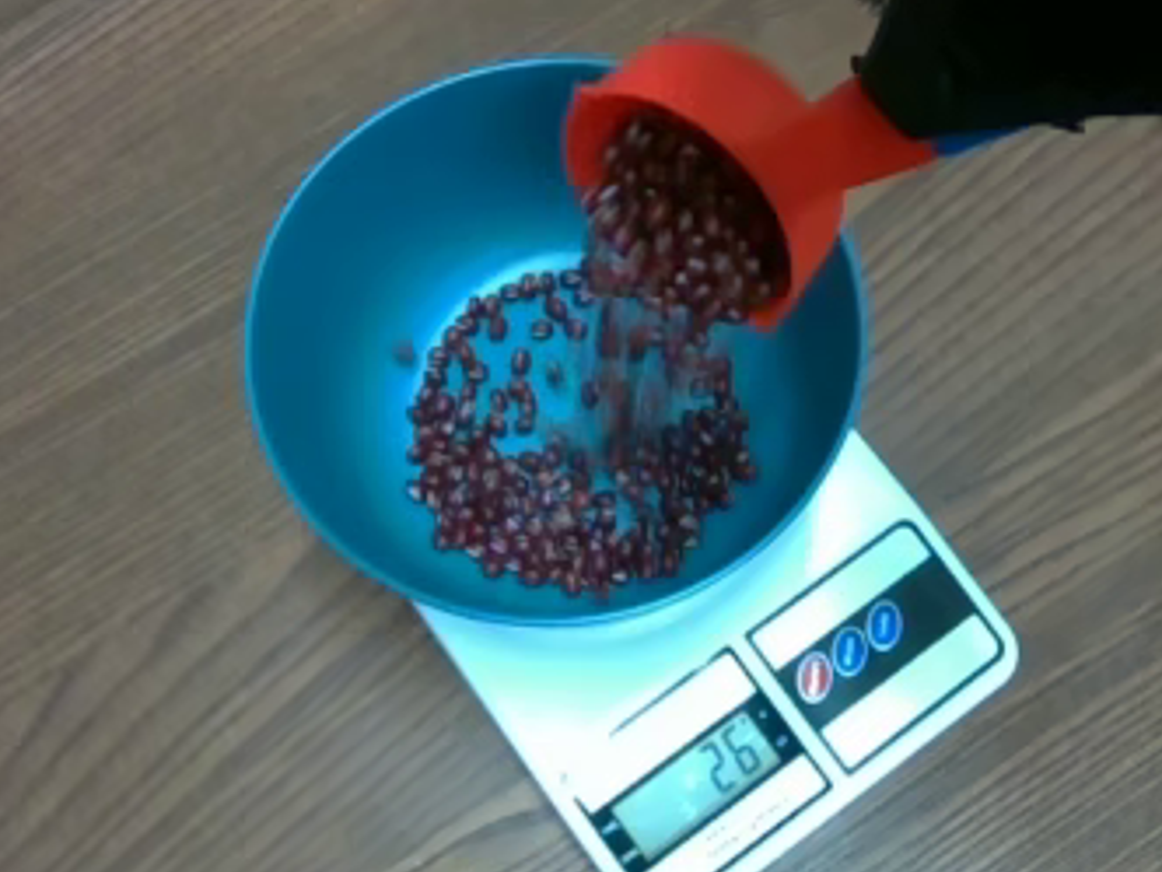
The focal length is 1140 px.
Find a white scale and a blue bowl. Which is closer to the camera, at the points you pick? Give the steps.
White scale: at (922, 593), depth ~ 37.2 cm
Blue bowl: at (330, 348), depth ~ 33.7 cm
Comparison: 33.7 < 37.2
Answer: blue bowl
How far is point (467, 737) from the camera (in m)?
0.377
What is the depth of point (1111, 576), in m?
0.394
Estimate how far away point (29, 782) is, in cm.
37.2
